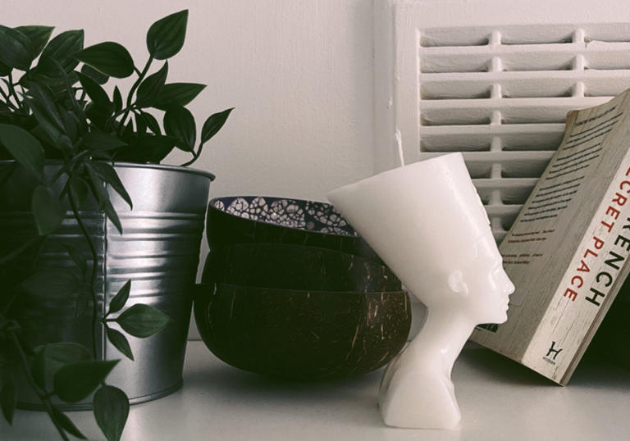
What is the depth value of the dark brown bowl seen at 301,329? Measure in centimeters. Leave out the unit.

53.5

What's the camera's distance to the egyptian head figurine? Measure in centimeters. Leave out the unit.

50.7

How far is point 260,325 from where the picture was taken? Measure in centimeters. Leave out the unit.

54.0

